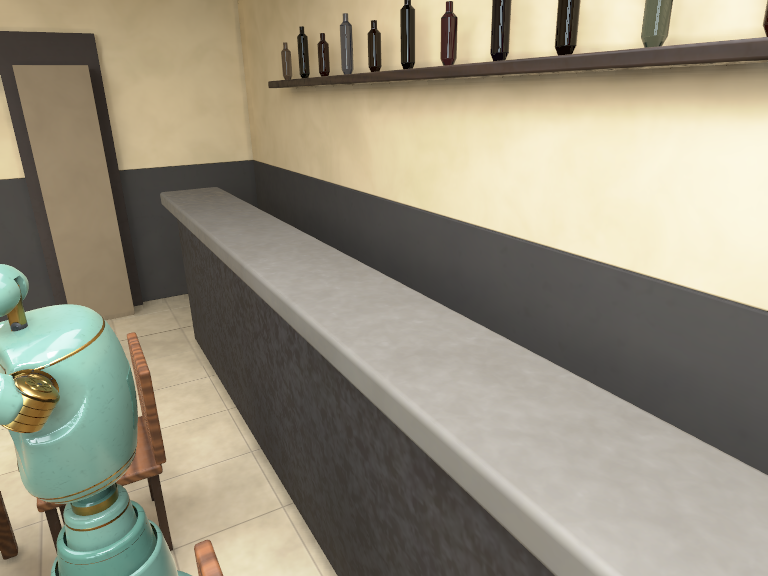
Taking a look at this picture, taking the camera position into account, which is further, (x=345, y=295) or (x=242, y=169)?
(x=242, y=169)

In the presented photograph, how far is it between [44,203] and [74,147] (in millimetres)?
509

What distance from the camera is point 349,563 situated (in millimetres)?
2040

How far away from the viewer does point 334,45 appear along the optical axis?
3456 mm

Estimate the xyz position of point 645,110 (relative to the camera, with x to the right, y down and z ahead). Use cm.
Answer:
(82.3, -55.9, 171.9)

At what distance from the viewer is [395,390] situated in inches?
51.37

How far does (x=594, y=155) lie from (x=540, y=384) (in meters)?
0.99

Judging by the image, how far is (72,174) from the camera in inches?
173.64

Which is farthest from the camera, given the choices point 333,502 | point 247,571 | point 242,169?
point 242,169

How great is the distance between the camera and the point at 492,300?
2556 millimetres

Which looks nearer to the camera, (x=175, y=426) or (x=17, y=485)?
(x=17, y=485)

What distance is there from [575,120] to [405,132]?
3.786 feet

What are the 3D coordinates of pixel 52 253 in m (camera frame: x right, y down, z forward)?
(-2.852, -0.297, 4.699)

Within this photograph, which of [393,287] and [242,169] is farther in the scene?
[242,169]

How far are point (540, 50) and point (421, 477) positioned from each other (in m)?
1.59

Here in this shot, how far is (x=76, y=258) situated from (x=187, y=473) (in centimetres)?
264.0

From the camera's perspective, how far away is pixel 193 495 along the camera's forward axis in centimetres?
269.1

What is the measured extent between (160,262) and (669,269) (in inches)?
182.63

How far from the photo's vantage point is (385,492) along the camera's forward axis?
162.2cm

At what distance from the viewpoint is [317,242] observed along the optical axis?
2.62 meters

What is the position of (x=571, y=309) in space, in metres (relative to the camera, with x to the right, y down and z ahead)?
(0.735, 0.084, 2.141)

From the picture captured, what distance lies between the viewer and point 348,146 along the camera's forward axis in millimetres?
3547

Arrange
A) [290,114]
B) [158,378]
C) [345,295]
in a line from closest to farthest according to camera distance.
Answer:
[345,295]
[158,378]
[290,114]
